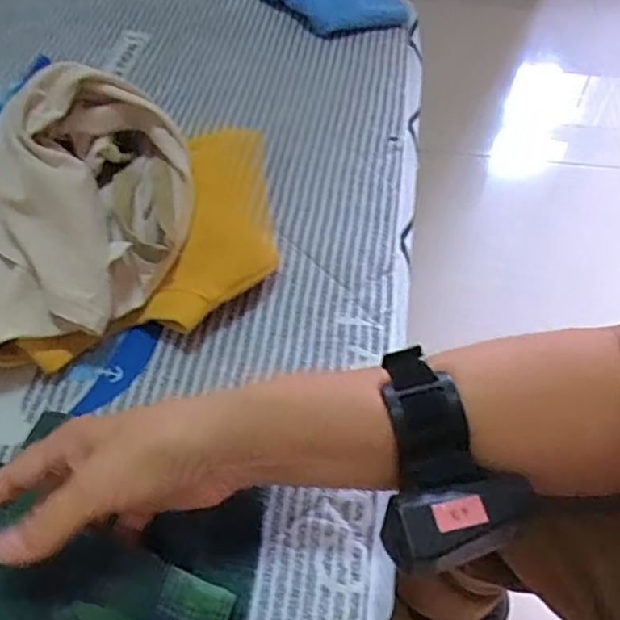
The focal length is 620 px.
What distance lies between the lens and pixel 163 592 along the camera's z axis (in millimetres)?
307

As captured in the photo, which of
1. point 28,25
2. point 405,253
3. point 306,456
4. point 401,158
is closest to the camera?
point 306,456

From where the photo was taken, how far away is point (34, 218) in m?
0.389

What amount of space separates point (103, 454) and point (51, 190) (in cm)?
19.6

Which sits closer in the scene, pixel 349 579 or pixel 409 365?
pixel 409 365

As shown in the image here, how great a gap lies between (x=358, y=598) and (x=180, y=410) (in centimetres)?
15.3

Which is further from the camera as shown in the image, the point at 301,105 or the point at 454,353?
the point at 301,105

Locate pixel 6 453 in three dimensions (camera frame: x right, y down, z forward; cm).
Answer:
(-19.3, 9.1, 38.7)

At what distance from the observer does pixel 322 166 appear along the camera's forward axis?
53.8cm

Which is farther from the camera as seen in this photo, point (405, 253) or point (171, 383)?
point (405, 253)

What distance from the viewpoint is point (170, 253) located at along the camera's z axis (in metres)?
0.413

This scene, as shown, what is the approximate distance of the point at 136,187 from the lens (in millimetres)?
433

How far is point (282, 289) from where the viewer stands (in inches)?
18.27

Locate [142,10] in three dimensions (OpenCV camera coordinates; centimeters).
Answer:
(-19.5, -34.8, 70.6)

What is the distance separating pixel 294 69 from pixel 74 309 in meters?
0.373

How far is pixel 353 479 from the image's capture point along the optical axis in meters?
0.303

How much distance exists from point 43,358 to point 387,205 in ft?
0.959

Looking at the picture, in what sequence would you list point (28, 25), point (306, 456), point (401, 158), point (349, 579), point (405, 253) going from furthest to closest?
point (28, 25) → point (401, 158) → point (405, 253) → point (349, 579) → point (306, 456)

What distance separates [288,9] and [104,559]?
0.629 m

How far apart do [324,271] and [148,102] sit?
0.176 m

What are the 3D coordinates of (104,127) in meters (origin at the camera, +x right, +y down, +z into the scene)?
(-0.142, -0.126, 0.421)

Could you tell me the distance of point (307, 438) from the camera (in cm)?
28.9

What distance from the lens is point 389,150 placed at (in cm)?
56.5
